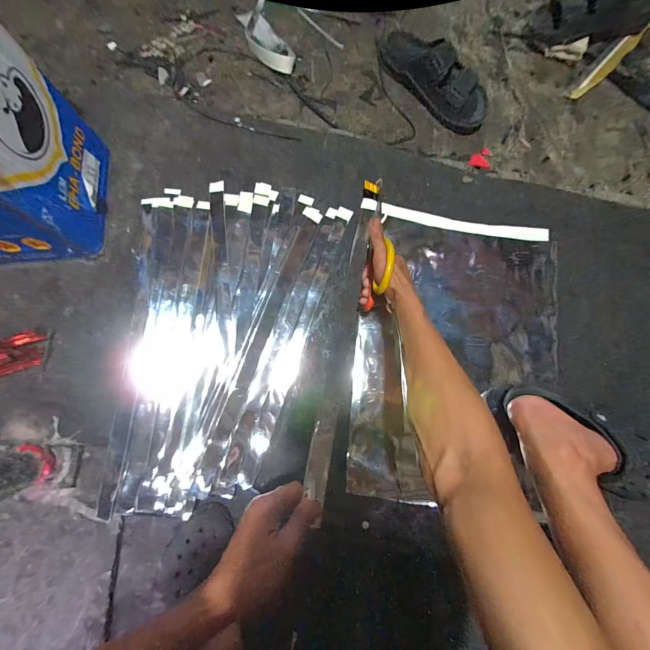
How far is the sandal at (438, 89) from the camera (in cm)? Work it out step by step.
Opposite edges: (389, 33), (483, 122)
Physical span ~ 27.4 cm
Apparent span = sqrt((483 - 389)**2 + (122 - 33)**2) = 129 px
Focal length ~ 310 px
Depth = focal length * physical span / apparent span = 310 * 27.4 / 129 = 65.8 cm
